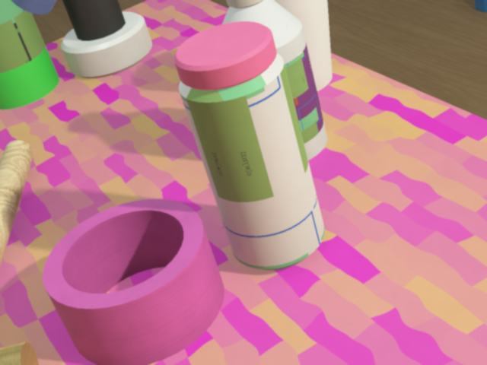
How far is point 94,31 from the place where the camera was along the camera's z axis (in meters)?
0.808

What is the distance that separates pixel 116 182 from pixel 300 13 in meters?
0.199

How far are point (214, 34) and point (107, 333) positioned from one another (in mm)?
179

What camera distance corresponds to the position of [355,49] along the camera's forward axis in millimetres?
2554

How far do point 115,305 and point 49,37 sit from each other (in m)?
3.103

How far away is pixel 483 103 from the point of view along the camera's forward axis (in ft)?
6.906

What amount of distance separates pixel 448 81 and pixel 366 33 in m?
0.471

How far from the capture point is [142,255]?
52.7 centimetres

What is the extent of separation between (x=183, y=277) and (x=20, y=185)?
24.9 centimetres

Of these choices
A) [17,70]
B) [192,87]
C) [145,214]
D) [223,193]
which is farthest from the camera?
[17,70]

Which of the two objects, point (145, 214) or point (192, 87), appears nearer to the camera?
point (192, 87)

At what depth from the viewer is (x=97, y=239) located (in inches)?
20.04

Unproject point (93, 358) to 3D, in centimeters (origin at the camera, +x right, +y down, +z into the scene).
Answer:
(-8.8, 10.3, 46.9)

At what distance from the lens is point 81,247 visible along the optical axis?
50.1 centimetres

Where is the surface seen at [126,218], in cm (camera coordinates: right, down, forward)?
(-7.5, 2.3, 51.0)

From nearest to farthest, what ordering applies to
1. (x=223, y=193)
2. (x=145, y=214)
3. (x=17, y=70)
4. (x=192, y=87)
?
1. (x=192, y=87)
2. (x=223, y=193)
3. (x=145, y=214)
4. (x=17, y=70)

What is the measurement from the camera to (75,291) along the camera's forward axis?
0.454m

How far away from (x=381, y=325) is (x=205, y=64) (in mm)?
172

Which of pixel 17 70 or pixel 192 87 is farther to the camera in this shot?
pixel 17 70

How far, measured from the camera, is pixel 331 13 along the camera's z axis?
2841 millimetres

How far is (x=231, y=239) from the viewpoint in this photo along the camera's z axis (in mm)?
498

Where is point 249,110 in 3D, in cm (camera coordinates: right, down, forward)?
(0.3, -3.9, 43.2)

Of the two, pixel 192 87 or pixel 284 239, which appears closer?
pixel 192 87
